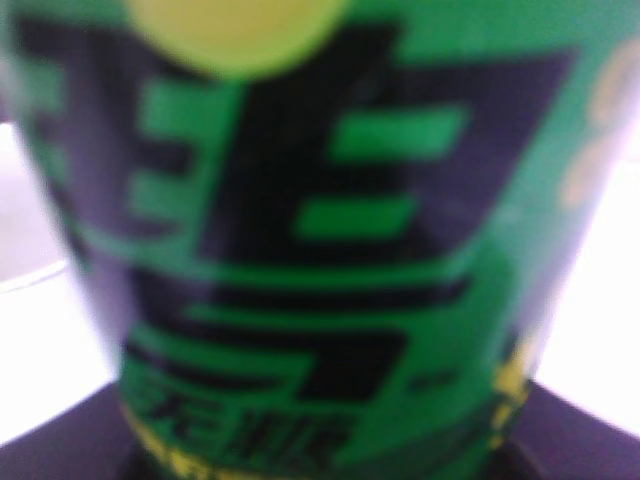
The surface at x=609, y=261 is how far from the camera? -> That's 25.3 cm.
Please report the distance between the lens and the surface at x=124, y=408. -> Somewhere near 7.1 cm.
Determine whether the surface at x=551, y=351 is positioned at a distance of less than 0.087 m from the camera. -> nope
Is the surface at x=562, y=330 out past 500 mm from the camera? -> nope
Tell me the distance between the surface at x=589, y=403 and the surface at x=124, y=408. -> That's roughly 19.2 cm.
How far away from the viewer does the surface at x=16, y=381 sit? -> It's about 20.3 cm away.
